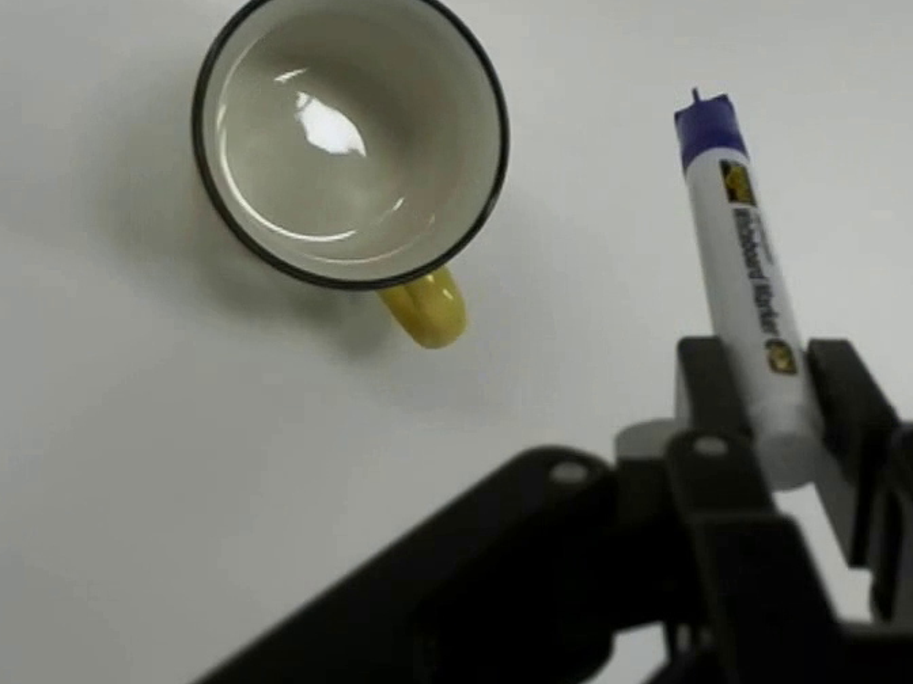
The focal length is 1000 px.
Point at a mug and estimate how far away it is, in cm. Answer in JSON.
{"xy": [352, 193], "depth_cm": 37.2}
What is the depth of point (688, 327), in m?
0.450
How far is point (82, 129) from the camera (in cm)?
34.3
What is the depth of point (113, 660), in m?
0.357
